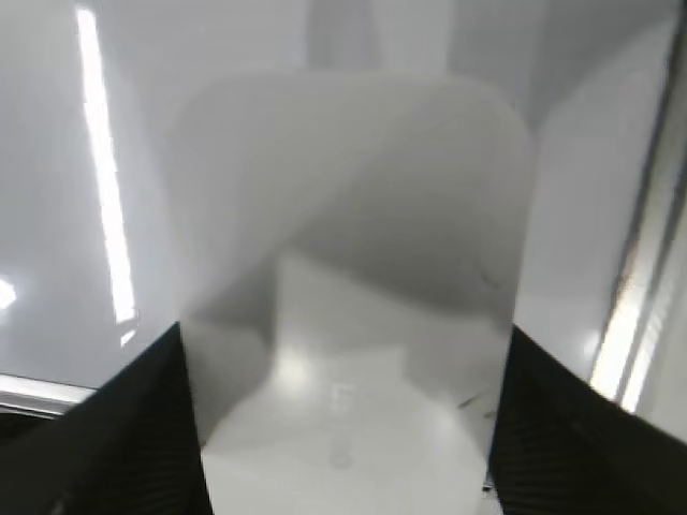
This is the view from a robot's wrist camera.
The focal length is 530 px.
How much greater is the camera distance to point (593, 18) than to point (360, 191)? Measure in metres. Round it. Digits only.
Answer:
0.06
How much greater is the camera distance to the eraser @ (344, 215) than to point (83, 499)? Measure in metres. Round it. Digits only.
Answer:
0.03
Ranking point (147, 485) and point (272, 393) by distance from the camera, which comes out farther?
Answer:
point (272, 393)
I want to know how far point (303, 330) is from the camera. Measure in metres. Round it. Digits only.
Answer:
0.10
depth of point (216, 284)
Measure in metres. Round it. Digits only.
Answer:
0.10
